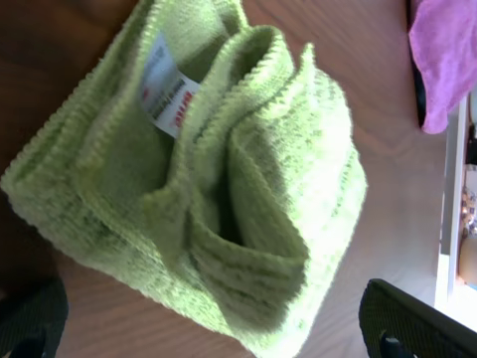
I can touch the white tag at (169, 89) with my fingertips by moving 1.3 centimetres left, 5.1 centimetres up and 4.0 centimetres forward.
